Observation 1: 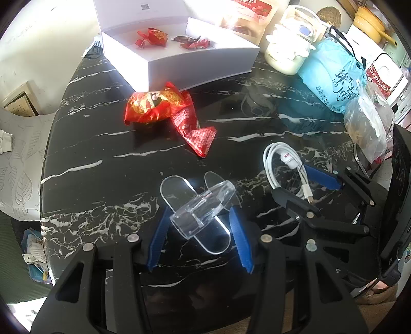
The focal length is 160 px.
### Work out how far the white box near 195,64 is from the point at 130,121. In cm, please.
10.9 centimetres

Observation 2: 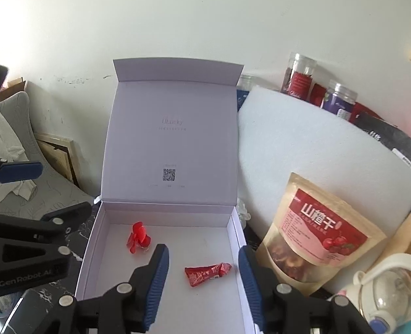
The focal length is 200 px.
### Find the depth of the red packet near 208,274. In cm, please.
26.1 centimetres

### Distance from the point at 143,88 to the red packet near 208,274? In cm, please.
33.0 centimetres

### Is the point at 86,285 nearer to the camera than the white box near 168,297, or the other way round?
the point at 86,285

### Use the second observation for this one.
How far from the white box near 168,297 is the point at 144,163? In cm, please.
20.7 centimetres

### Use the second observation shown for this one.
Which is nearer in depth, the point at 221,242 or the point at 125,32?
the point at 221,242

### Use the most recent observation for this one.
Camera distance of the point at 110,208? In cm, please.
30.1 centimetres

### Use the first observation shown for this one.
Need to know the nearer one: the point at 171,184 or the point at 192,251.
the point at 192,251

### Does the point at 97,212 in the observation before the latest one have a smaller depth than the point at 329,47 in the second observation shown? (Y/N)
Y

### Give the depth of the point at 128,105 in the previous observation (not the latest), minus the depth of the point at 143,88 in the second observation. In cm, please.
-20.5 centimetres

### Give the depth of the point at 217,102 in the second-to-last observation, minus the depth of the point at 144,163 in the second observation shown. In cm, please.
-11.3 centimetres

